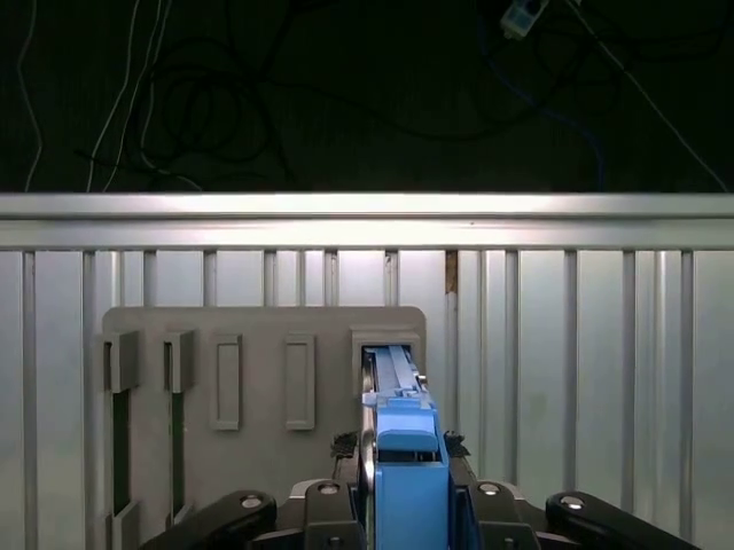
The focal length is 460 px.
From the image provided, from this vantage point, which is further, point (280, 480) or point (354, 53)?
point (354, 53)

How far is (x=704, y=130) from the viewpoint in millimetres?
1123

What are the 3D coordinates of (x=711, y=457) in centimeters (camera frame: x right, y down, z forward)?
(23.2, 11.9, 30.1)

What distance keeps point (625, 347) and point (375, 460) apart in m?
0.24

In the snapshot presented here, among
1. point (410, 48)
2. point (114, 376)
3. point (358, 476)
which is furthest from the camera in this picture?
point (410, 48)

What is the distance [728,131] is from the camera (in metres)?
1.12

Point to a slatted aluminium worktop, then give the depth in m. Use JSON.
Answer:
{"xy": [574, 345], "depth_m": 0.301}

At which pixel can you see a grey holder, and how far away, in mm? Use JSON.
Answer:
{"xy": [265, 332], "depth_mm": 288}

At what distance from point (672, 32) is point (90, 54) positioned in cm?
146.5

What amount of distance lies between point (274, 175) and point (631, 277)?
3.123 ft

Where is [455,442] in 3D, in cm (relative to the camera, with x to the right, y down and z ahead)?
(2.9, 5.3, 14.7)

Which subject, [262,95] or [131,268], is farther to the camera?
[262,95]

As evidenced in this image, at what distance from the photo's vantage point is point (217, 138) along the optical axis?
112.7 cm

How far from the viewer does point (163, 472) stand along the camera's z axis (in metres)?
0.29

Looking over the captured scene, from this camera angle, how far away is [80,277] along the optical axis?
295 millimetres

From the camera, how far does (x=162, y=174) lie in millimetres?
1134

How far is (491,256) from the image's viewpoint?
30.0 cm

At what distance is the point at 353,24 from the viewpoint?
3.640 ft

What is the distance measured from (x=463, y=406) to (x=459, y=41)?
1066mm
